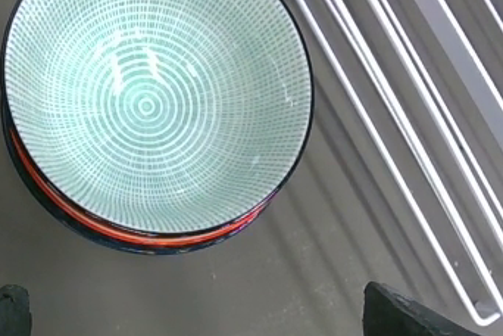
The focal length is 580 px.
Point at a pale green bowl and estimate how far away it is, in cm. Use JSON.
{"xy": [158, 83], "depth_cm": 23.4}
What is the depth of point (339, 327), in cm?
28.7
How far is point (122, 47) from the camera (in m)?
0.23
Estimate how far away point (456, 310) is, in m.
0.30
